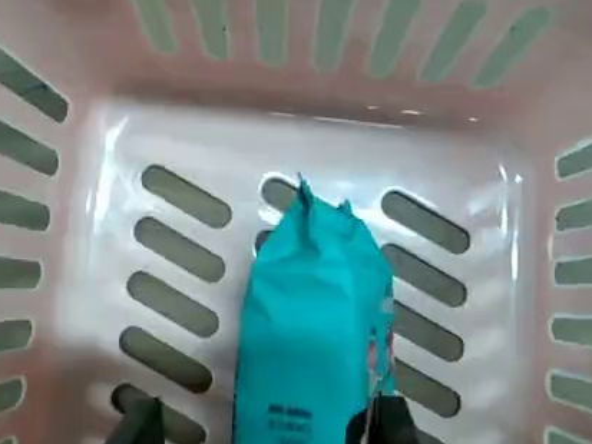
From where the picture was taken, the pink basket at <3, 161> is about 5.6in away.
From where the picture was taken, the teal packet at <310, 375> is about 5.2in away.
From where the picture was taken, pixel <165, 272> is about 7.3in away.
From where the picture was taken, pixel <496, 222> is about 7.4in away.
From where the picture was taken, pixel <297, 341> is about 5.2in away.
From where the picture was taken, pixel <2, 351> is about 5.9in away.
